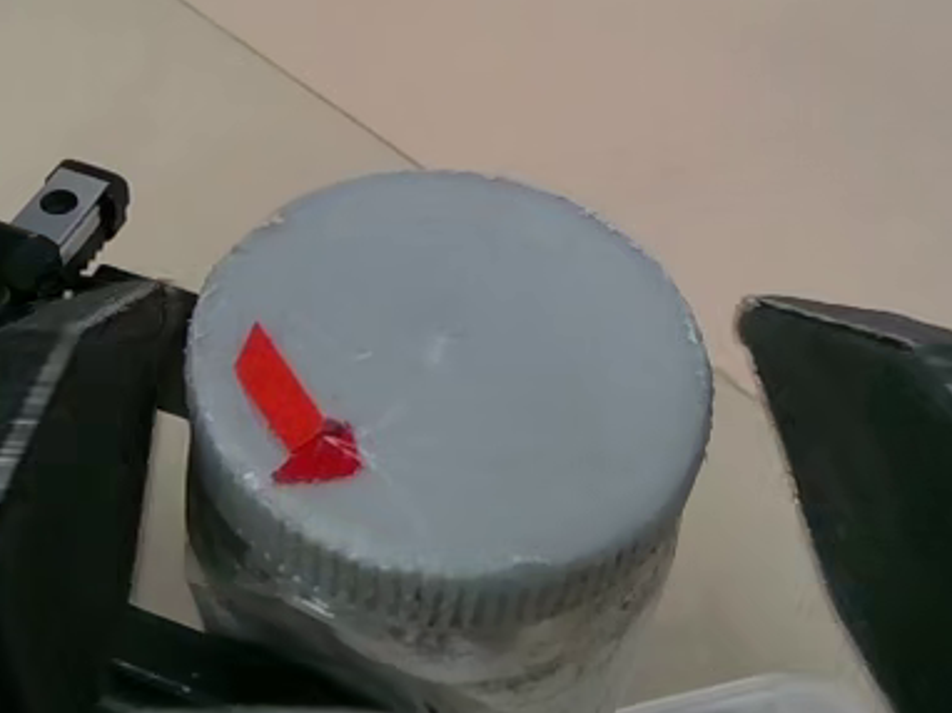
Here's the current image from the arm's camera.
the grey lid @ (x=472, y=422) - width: 47 millimeters
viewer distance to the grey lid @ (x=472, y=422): 84 millimeters
